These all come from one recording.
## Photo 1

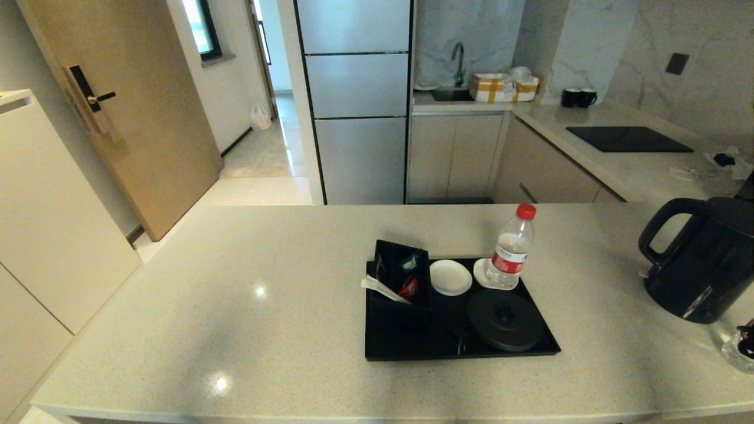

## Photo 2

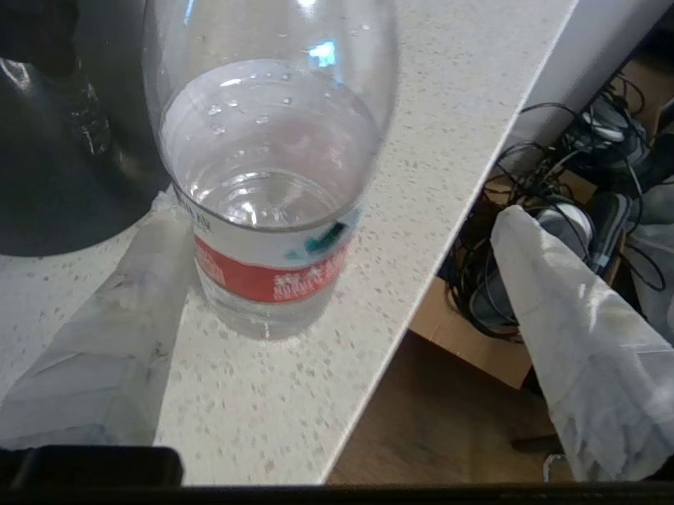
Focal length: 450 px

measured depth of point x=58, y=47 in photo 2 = 0.14 metres.
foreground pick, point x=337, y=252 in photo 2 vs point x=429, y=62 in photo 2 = Point x=337, y=252 in photo 2.
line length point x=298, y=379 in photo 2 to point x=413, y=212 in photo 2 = 0.11 metres.
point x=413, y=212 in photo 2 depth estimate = 0.25 metres.
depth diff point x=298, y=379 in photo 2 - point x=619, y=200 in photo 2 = -0.62 metres.
